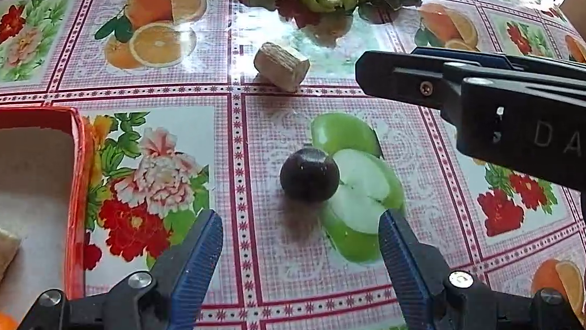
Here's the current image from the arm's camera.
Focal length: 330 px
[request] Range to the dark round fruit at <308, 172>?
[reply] Close to 5.7 inches.
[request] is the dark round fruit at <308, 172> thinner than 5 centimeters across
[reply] yes
